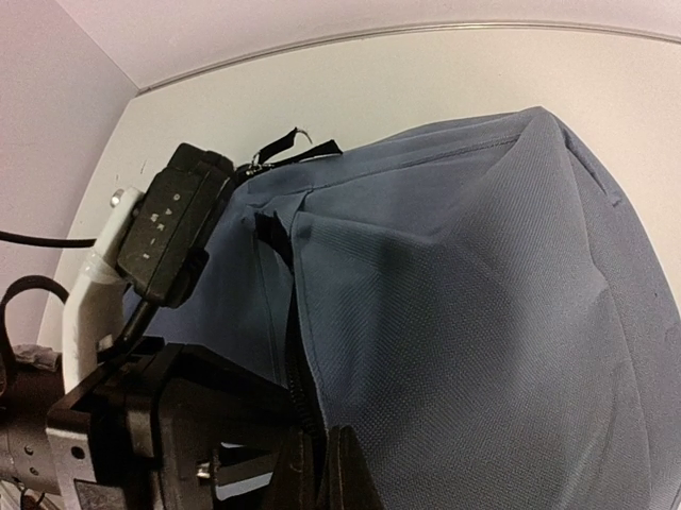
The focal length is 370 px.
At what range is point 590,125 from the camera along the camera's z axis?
0.964ft

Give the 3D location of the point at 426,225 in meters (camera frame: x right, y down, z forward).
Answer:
(0.043, -0.014, 0.167)

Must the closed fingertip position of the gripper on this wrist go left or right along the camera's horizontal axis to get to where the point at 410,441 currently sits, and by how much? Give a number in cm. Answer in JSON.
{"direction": "right", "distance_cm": 2.8}

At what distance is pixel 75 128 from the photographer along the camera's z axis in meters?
0.516

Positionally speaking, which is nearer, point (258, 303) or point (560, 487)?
point (560, 487)

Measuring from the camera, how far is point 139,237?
0.104m

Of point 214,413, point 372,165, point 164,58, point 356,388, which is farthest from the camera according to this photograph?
point 164,58

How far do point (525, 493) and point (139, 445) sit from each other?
13.9cm

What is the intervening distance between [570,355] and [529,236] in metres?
0.055

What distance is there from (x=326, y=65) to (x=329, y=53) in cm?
2.7

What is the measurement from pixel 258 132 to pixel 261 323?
30.2 cm

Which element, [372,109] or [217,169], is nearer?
[217,169]

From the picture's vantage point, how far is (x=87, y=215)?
19.74 inches

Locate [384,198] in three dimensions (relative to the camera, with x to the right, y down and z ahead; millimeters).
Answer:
(27, -30, 186)

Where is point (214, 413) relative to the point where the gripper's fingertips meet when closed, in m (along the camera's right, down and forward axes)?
(-0.039, -0.003, 0.008)

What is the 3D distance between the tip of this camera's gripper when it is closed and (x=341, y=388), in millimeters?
51

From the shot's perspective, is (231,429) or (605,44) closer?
(231,429)

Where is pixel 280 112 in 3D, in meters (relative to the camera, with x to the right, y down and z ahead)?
(-0.066, -0.180, 0.432)

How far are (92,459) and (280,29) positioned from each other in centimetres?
58.7

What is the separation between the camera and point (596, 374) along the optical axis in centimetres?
12.6

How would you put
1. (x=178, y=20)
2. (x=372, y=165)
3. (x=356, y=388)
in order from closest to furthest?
1. (x=356, y=388)
2. (x=372, y=165)
3. (x=178, y=20)

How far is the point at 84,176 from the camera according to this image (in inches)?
21.64

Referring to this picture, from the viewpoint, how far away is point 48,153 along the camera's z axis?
472 mm

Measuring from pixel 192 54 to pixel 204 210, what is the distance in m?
0.601

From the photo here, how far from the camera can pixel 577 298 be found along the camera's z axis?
13.7cm

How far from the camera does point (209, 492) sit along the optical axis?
0.099m

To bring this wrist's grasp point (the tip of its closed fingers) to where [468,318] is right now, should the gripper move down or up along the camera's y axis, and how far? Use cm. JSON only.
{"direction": "up", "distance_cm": 2.6}
